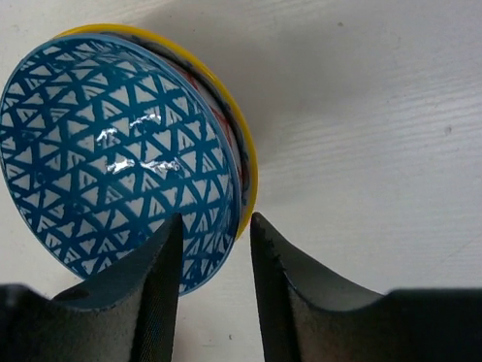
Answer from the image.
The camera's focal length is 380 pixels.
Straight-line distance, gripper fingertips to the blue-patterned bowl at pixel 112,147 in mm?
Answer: 70 millimeters
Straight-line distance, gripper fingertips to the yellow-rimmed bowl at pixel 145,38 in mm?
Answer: 70 millimeters
